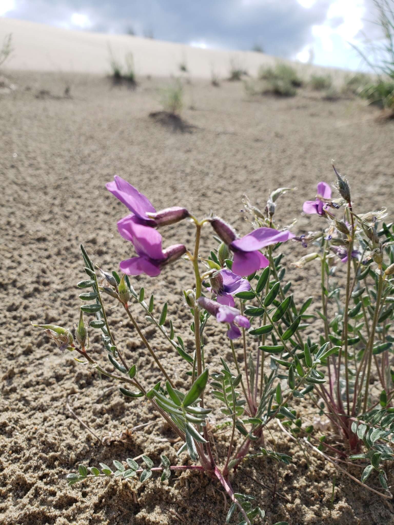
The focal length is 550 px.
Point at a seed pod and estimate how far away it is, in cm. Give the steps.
Location: (342, 186)
Edge pixels: (331, 160), (349, 203)
Size in the image = √((349 - 331)² + (203 - 160)²) = 47 px
True size ≈ 1.9 cm
Depth = focal length · true size / size in the image = 550 · 1.9 / 47 = 22.2 cm
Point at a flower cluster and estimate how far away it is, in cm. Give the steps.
Location: (163, 258)
Edge pixels: (106, 185), (249, 284)
Size in the image = √((249 - 106)² + (284 - 185)²) = 174 px
True size ≈ 6.0 cm
Depth = focal length · true size / size in the image = 550 · 6.0 / 174 = 19.0 cm
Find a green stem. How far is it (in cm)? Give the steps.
Location: (372, 336)
Edge pixels: (364, 411), (381, 264)
Size in the image = √((381 - 364)² + (411 - 264)²) = 148 px
True size ≈ 6.5 cm
Depth = focal length · true size / size in the image = 550 · 6.5 / 148 = 24.2 cm
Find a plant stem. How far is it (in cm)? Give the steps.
Location: (345, 321)
Edge pixels: (347, 414), (352, 236)
Size in the image = √((352 - 347)² + (414 - 236)²) = 178 px
True size ≈ 8.1 cm
Depth = focal length · true size / size in the image = 550 · 8.1 / 178 = 25.0 cm
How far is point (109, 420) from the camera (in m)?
0.300
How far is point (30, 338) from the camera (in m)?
0.349
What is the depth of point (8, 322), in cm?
35.9
